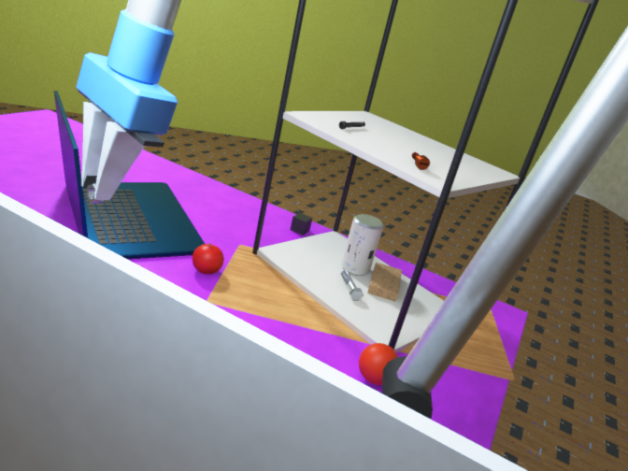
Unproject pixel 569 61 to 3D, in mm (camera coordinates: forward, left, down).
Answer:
(867, -422, -288)

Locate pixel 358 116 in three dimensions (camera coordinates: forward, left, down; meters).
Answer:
(1.129, -0.096, -0.257)

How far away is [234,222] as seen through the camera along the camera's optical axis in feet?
4.170

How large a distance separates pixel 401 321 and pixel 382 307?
0.163 metres

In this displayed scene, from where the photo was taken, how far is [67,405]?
0.705m

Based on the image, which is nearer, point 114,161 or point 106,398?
point 114,161

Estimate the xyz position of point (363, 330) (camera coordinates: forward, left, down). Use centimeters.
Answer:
(96.6, -9.2, 17.5)

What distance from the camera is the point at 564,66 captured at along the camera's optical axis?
0.873 m

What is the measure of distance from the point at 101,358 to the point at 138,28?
0.386 metres

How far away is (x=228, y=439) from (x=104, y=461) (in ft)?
0.806

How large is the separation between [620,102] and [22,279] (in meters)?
0.687

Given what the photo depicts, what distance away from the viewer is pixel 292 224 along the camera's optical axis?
129.5 cm

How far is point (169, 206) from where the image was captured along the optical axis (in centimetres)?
124.6

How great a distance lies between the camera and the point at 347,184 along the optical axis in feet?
4.157

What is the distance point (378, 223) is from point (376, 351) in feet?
1.152

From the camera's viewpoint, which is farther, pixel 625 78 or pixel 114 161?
pixel 114 161

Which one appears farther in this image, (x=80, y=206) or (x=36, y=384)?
(x=80, y=206)

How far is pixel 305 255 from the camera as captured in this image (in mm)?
1175

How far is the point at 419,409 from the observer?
1.960ft

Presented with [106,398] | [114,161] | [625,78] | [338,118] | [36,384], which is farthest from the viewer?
[338,118]

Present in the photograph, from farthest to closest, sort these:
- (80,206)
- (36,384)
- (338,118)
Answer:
(338,118) > (80,206) > (36,384)

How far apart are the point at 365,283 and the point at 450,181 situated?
402 millimetres

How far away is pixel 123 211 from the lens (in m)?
1.173
